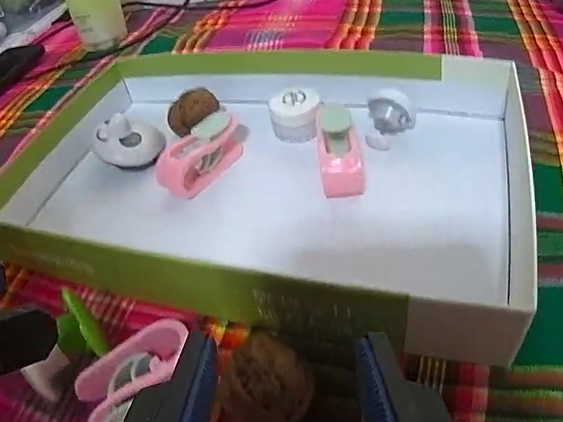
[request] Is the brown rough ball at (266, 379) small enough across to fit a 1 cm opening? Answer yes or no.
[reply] No.
